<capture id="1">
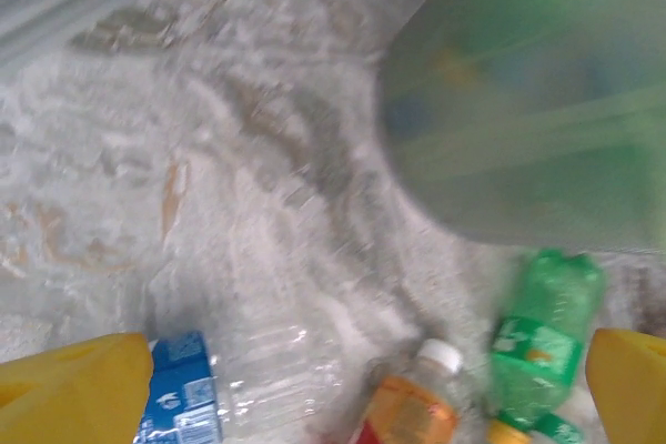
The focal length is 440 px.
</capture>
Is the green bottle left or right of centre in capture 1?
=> right
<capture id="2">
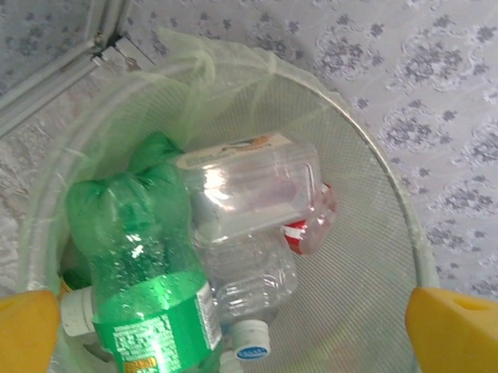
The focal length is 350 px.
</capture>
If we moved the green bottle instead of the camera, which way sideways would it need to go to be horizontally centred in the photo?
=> right
